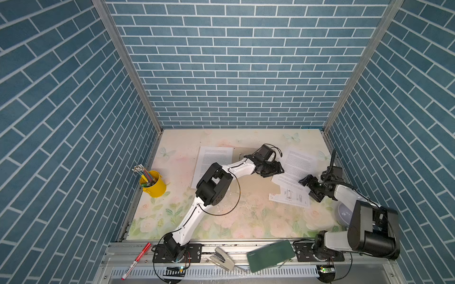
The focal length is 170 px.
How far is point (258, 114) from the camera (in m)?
1.195
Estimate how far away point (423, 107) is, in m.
0.619
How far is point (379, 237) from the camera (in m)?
0.437
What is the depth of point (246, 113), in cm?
117.4
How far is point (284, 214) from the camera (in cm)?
86.7
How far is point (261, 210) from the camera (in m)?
0.879
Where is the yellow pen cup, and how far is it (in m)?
(152, 182), 0.839 m
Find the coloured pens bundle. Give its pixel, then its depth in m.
(140, 168), 0.828 m
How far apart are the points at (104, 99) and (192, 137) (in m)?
0.544
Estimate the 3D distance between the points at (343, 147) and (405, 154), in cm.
41.0
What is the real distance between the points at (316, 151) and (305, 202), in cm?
37.8
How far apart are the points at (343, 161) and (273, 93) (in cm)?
60.5
